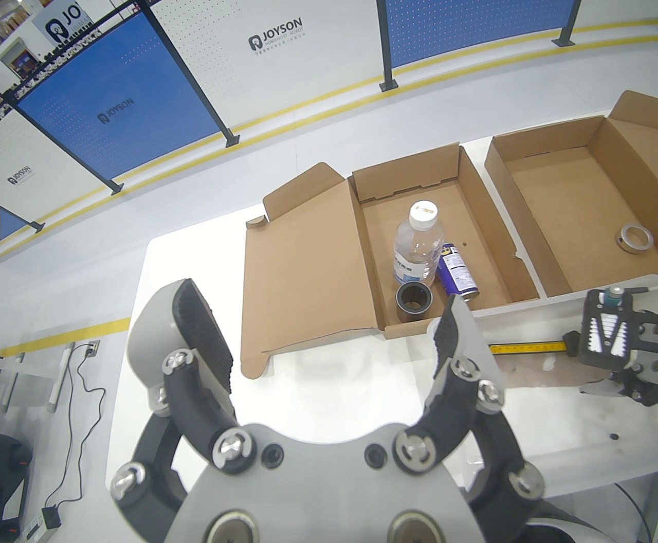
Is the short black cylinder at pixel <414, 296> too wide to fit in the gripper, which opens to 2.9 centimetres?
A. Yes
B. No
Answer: A
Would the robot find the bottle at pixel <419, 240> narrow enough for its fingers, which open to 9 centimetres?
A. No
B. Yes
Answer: B
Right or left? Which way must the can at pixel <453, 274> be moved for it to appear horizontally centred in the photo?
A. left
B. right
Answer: A
